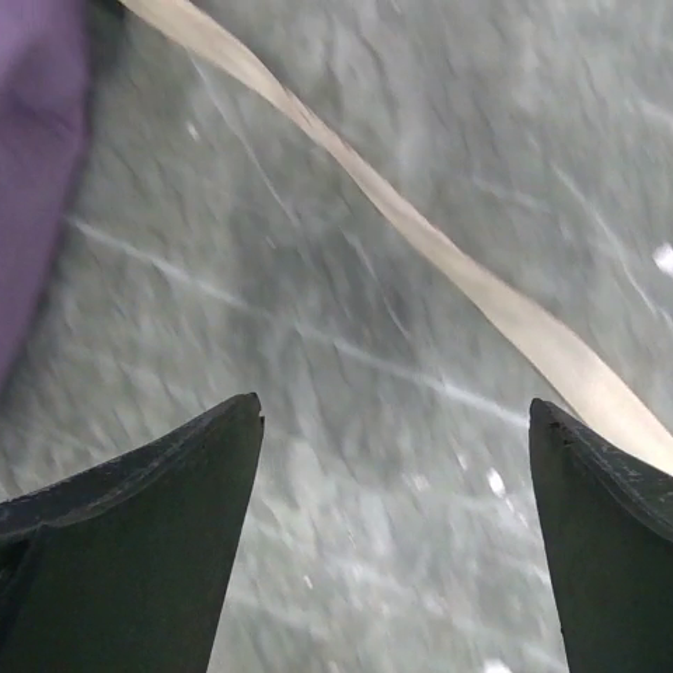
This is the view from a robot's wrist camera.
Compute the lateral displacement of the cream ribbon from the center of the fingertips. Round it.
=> Measured left/right from the fingertips, the cream ribbon sits 3 inches right.
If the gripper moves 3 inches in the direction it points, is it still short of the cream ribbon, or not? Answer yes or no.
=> no
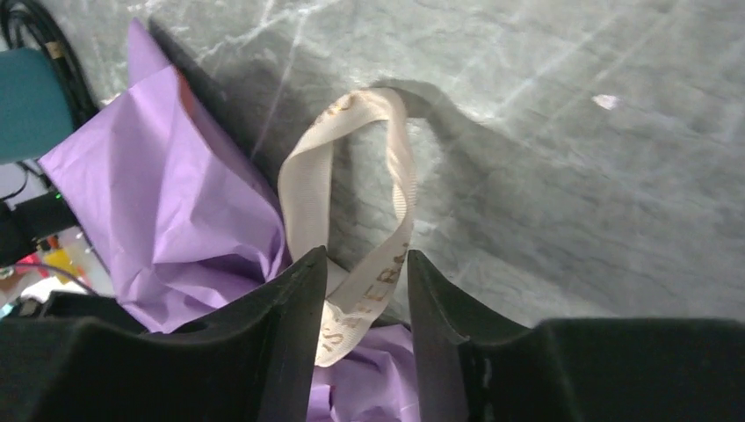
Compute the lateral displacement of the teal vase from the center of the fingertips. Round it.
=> Measured left/right from the fingertips, the teal vase sits 12 inches left.
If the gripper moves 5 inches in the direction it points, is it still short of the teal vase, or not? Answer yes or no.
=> yes
